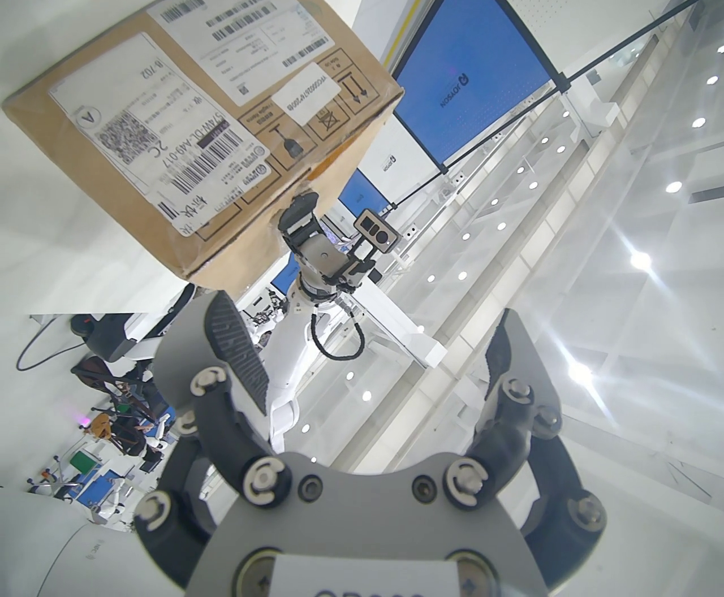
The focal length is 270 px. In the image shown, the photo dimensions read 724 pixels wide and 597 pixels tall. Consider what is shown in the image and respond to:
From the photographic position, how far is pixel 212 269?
20.7cm

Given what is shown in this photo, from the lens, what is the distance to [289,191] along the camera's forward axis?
20.9cm

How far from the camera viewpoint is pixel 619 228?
457.3cm

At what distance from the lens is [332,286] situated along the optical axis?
0.339 metres

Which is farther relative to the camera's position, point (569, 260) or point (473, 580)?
point (569, 260)

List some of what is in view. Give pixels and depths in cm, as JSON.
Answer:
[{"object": "box", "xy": [187, 114], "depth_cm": 17.3}]

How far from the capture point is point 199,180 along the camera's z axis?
0.176 m

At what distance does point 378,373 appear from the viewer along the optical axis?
619.5cm

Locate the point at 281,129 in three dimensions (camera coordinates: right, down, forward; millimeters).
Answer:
(-64, -125, 195)

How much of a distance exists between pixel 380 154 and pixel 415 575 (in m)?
3.763

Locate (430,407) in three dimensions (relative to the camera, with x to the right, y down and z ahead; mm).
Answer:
(1261, 2179, 5398)

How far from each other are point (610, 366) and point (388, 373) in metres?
3.924

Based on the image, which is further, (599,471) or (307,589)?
(599,471)

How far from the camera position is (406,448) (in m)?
5.122

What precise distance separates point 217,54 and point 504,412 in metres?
0.273

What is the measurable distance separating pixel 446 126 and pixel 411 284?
470.5 cm

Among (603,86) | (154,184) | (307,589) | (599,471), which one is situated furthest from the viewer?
(603,86)

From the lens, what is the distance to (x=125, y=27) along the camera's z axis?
0.524 feet
